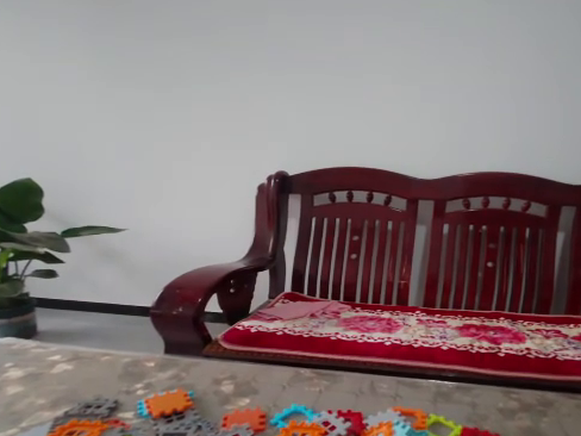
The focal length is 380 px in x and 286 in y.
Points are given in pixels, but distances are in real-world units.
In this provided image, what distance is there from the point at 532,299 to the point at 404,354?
69.6 centimetres

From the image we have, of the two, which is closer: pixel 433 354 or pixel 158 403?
pixel 158 403

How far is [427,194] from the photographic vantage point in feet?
4.340

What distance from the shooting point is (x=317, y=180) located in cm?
146.5

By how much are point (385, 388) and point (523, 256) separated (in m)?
0.977

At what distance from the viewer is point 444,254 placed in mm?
1266

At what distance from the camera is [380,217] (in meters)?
1.361

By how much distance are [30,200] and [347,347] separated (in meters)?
1.539

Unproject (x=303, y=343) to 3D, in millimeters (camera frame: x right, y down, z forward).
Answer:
(34, 426, 920)

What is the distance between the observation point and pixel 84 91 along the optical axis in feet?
5.760

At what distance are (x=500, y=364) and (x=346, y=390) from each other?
0.454 meters

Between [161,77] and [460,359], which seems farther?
[161,77]

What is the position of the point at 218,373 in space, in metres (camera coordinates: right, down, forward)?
(-0.116, 0.341, 0.615)

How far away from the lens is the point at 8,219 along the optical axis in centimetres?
192.2

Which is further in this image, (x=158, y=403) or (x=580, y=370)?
(x=580, y=370)

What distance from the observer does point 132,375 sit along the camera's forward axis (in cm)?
63.8

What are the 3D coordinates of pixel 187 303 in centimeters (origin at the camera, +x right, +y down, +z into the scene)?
(-24.4, 28.5, 96.8)

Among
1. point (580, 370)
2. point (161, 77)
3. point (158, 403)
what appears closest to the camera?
point (158, 403)

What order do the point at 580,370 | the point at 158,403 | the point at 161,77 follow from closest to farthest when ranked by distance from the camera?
1. the point at 158,403
2. the point at 580,370
3. the point at 161,77

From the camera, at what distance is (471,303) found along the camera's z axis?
1.220m

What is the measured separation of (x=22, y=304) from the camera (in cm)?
194.6

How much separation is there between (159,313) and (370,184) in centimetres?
87.0

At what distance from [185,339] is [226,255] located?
731mm
